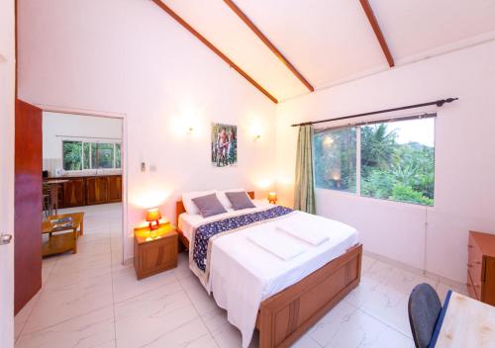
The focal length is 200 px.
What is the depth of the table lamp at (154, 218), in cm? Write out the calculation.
Endpoints: (153, 207), (153, 229)
Real span ≈ 30.0 cm
Span in the image = 229 - 207 = 22 px
Depth = focal length × real span / span in the image = 200 × 30.0 / 22 = 272.7 cm
